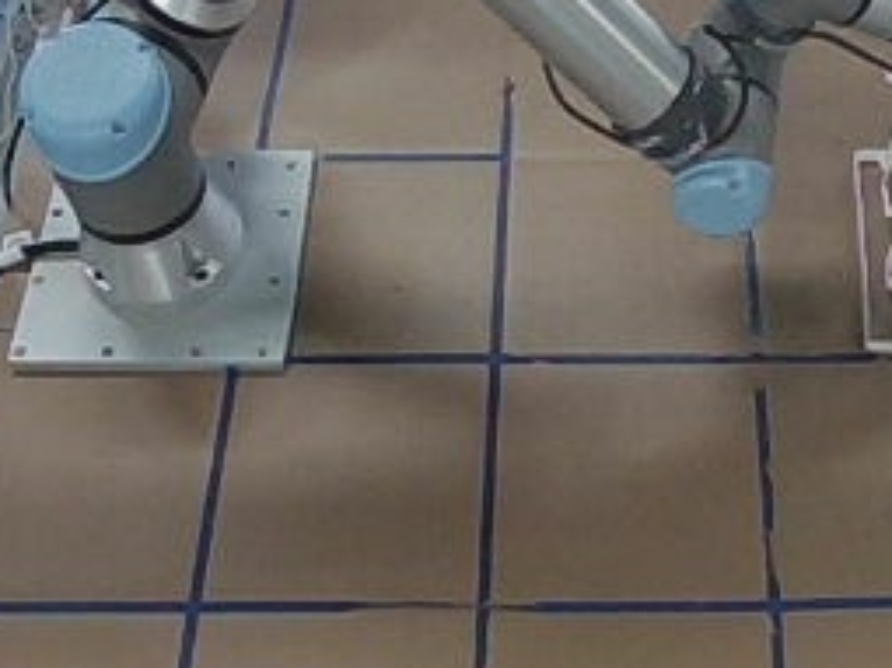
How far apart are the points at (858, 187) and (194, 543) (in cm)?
70.5
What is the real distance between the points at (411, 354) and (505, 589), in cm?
25.0
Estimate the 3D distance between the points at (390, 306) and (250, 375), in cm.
14.3
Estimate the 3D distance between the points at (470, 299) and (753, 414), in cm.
29.0
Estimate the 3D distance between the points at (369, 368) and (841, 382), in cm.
43.0
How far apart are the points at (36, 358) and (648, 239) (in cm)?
57.7
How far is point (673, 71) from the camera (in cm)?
92.4
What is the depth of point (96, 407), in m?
1.156
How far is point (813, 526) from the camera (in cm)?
109.3
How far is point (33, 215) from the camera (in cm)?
125.3
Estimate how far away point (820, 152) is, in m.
1.299
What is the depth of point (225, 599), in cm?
106.7
